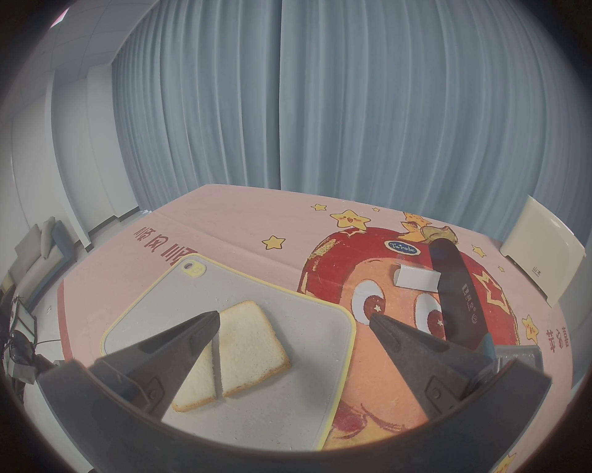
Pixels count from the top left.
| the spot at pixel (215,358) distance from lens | 10.8 cm |
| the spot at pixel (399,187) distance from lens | 71.0 cm |
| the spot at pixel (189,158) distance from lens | 114.1 cm |
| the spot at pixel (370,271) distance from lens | 20.5 cm |
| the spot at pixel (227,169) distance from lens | 105.7 cm |
